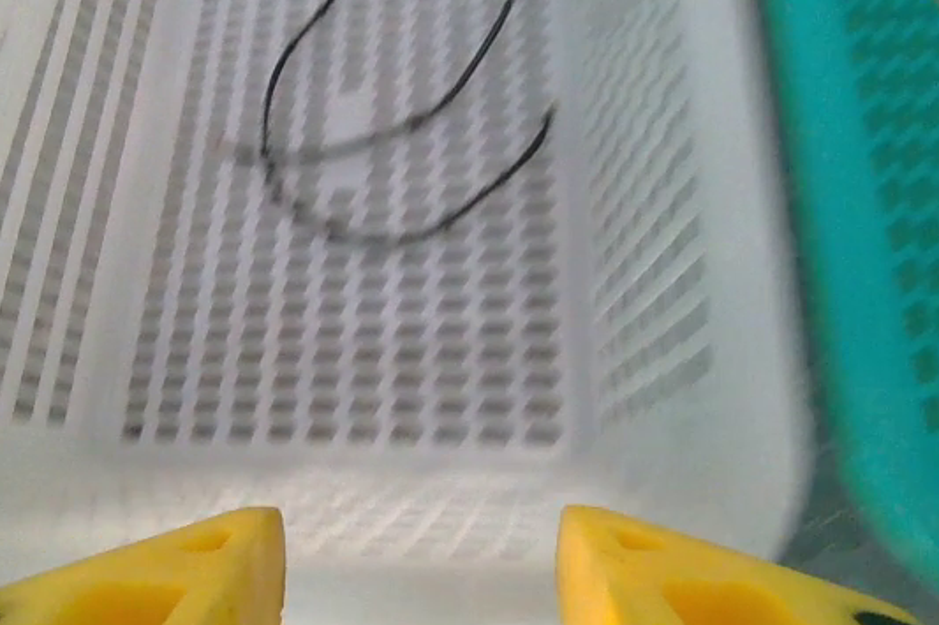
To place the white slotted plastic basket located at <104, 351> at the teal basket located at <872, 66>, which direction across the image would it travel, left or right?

right

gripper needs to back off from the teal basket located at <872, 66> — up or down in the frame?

down

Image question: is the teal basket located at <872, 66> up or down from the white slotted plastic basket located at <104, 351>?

up

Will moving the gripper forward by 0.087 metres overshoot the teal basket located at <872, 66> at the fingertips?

no

